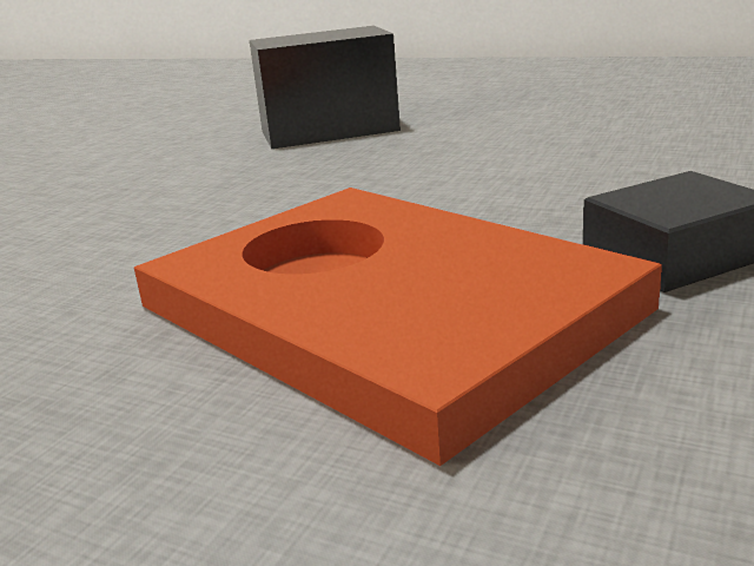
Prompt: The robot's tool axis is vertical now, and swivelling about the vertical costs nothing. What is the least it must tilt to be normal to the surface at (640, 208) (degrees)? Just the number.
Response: 0

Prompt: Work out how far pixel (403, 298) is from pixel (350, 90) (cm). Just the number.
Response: 27.4

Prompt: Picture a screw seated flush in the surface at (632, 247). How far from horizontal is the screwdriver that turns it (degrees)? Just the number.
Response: 0

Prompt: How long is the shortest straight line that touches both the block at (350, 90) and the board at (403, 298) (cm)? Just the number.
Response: 15.0

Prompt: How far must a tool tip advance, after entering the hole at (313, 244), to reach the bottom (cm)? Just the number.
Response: 1.4

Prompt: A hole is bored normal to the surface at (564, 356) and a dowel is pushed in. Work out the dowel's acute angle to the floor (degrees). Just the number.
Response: 0

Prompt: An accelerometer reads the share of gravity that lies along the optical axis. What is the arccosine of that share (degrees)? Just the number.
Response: 66

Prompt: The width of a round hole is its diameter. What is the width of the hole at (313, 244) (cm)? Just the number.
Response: 5.3

